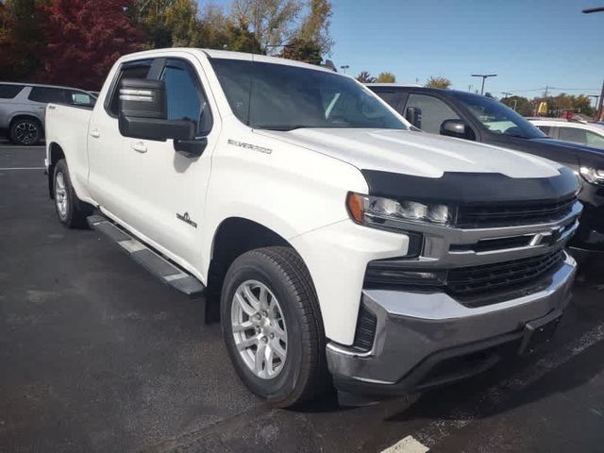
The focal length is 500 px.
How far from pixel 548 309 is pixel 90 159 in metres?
4.01

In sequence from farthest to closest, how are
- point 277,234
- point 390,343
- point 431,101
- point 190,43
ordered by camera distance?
point 190,43
point 431,101
point 277,234
point 390,343

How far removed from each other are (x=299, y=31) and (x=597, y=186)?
42.8 m

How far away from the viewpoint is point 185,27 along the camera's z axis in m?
33.7

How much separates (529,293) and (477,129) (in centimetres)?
364

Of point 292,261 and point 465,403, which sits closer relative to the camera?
point 292,261

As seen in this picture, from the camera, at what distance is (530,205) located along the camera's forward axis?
7.73ft

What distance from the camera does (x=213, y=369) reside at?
3.04 meters

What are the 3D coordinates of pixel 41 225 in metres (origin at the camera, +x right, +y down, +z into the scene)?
(-3.12, -0.02, 5.98)

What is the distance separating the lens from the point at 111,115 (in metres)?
4.32

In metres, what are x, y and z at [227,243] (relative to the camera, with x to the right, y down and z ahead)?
(-0.43, 0.10, 2.92)

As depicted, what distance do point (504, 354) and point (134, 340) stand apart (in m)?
2.30

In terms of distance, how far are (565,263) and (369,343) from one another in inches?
59.5

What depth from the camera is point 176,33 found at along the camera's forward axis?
32750 mm

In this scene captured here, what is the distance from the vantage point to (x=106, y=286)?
422cm

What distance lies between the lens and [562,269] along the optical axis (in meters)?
2.80

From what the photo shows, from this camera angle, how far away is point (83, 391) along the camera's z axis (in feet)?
8.93

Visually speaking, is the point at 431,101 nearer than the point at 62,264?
No

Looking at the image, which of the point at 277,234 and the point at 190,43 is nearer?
the point at 277,234

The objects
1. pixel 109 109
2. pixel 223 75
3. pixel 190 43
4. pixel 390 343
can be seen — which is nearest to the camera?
pixel 390 343

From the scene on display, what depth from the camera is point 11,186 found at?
326 inches

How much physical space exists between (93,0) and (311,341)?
73.4 ft

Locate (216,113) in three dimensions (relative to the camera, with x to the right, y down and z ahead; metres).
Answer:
(-0.51, -0.68, 3.00)
